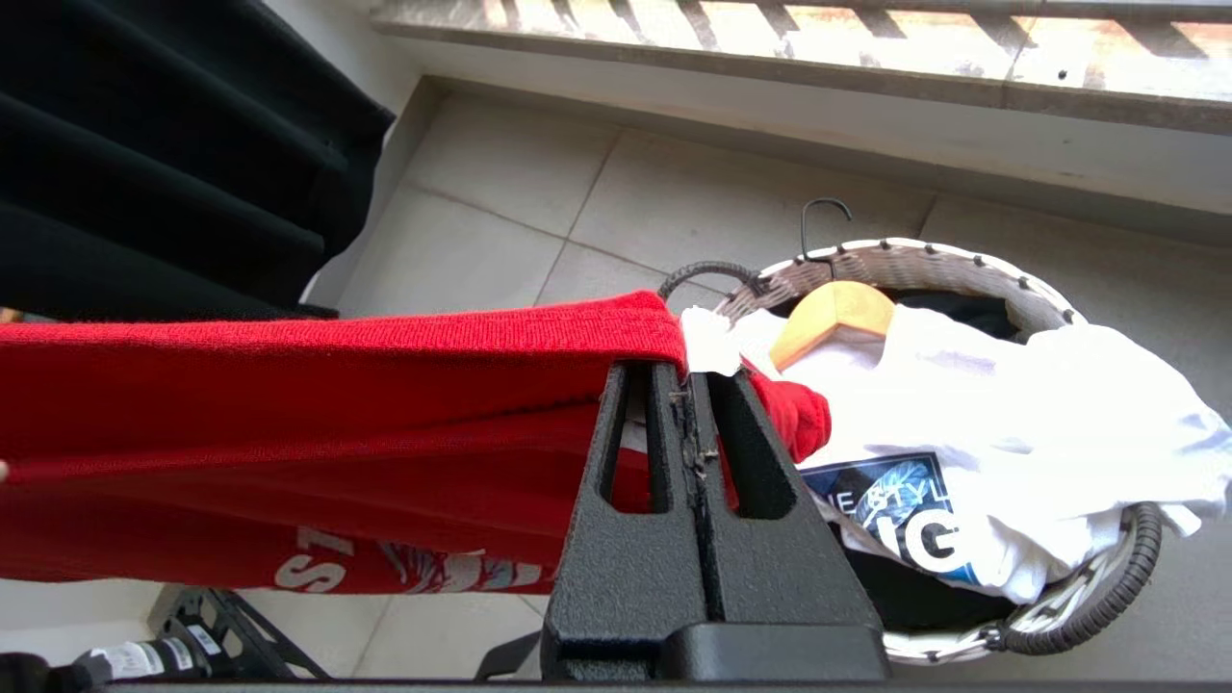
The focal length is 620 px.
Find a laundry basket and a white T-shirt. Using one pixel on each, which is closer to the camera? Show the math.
Laundry basket: at (1050, 627), depth ≈ 41.4 cm
White T-shirt: at (1003, 439), depth ≈ 46.2 cm
Depths: 41.4 < 46.2
Closer: laundry basket
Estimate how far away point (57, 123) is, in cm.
46.2
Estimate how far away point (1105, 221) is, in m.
0.767
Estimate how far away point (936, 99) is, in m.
0.679
